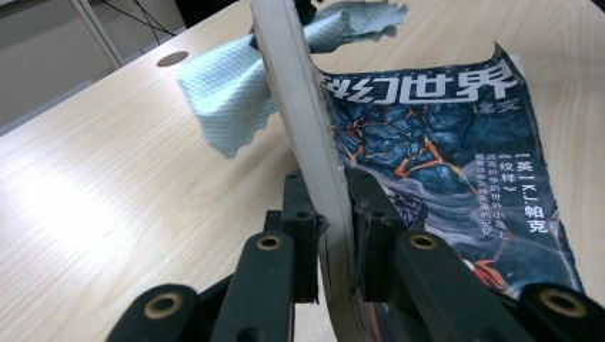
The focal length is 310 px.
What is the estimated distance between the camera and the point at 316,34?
0.588ft

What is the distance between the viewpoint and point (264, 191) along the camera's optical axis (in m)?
0.227

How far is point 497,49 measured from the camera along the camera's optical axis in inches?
11.89

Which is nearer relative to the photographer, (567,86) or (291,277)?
(291,277)

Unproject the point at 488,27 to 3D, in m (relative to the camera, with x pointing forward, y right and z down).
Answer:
(0.338, 0.205, -0.158)

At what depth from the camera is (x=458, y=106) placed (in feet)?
0.812

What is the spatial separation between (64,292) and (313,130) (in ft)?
0.712

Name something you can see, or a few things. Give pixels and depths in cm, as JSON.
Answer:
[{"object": "magazine", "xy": [441, 156], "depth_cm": 21.2}]

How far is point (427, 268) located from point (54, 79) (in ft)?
8.058

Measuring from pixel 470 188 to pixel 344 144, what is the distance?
9.1cm

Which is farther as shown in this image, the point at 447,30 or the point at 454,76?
the point at 447,30

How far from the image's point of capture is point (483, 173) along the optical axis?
196 millimetres

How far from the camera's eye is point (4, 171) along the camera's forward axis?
0.328 metres

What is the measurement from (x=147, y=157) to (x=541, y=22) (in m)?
0.426

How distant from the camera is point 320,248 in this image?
0.277 ft

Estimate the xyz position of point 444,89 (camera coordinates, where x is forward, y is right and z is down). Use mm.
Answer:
(270, 124, -72)

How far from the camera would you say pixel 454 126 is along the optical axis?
9.15 inches

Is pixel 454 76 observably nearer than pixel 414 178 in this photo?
No
